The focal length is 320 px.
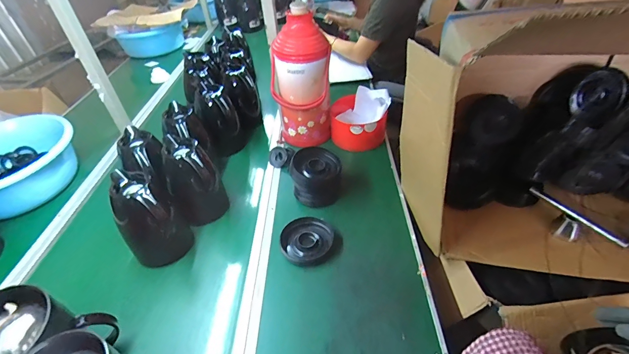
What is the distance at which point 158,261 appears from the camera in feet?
2.365

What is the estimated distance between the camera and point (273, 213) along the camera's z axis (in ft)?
2.695

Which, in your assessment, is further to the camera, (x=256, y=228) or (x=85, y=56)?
(x=85, y=56)

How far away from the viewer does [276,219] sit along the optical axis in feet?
2.644

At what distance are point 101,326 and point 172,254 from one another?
20.4cm

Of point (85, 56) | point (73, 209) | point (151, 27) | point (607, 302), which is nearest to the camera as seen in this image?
point (607, 302)

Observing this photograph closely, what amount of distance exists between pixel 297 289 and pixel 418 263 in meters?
0.265

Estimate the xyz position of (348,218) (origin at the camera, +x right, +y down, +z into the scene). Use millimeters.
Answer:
(82, 101, 778)

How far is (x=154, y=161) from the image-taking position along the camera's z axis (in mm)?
767

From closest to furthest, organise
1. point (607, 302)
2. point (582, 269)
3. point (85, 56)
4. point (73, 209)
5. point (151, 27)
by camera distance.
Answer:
point (607, 302) → point (582, 269) → point (73, 209) → point (85, 56) → point (151, 27)

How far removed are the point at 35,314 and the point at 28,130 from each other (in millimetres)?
797

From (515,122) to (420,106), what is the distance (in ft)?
1.206

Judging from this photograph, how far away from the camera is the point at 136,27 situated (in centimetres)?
161.3

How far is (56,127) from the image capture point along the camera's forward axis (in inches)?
41.12

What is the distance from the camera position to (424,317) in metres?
0.608

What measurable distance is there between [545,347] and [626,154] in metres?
0.472

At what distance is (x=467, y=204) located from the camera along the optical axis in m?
0.834

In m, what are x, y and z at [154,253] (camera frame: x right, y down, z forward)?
(-0.355, 0.170, 0.715)

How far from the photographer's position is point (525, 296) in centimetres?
68.4

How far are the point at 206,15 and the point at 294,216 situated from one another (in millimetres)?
1837

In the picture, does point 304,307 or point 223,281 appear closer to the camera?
point 304,307

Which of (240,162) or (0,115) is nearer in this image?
(240,162)

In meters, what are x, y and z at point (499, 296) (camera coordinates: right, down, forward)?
(0.396, 0.255, 0.691)
